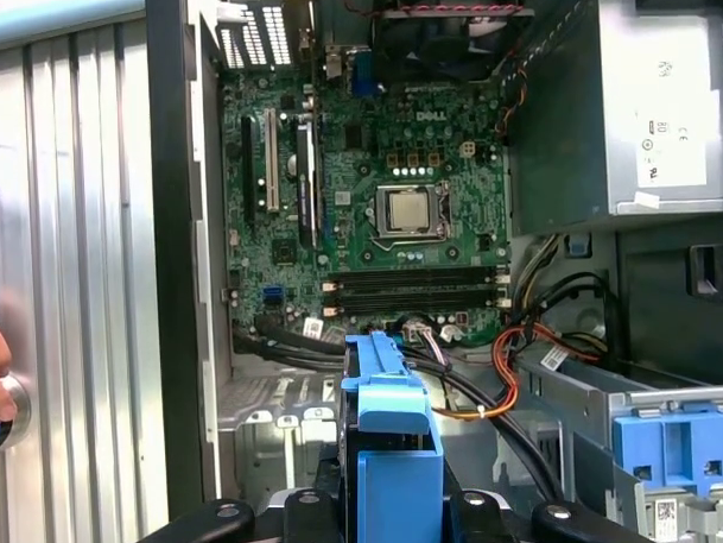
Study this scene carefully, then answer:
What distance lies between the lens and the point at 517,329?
382 mm

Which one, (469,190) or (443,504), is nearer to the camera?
(443,504)

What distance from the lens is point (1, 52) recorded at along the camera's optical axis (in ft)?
1.327

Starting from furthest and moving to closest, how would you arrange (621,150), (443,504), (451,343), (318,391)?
(451,343)
(318,391)
(621,150)
(443,504)

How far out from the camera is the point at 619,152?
0.278 m

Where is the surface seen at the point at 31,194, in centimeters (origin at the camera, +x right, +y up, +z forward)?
(-29.1, 6.8, 40.8)

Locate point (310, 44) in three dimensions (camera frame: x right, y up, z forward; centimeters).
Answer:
(-3.8, 16.9, 35.0)

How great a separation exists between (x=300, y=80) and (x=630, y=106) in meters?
0.255

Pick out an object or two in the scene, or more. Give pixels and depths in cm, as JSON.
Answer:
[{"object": "cage", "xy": [674, 453], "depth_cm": 26.9}, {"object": "motherboard", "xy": [378, 214], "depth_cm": 40.4}]

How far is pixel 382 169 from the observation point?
0.410 meters

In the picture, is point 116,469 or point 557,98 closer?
point 557,98

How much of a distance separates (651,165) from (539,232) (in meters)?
0.106

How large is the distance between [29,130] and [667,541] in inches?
22.27

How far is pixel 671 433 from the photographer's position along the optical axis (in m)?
0.268

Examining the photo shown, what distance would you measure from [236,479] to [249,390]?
118 mm

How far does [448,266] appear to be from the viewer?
413mm

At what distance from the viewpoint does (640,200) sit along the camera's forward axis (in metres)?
0.278

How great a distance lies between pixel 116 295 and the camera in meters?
0.411
